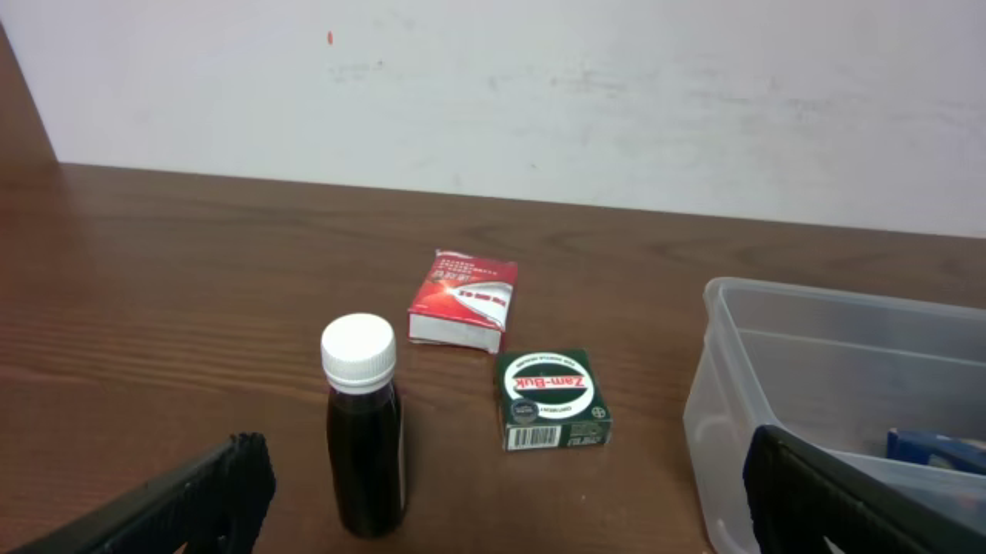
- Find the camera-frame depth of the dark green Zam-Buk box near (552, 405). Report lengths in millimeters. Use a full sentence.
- The distance between the lens and the dark green Zam-Buk box near (552, 405) is 295mm.
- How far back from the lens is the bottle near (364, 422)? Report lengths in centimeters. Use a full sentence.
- The bottle near (364, 422) has a depth from the camera of 20.8cm.
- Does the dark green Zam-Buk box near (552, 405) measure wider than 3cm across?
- yes
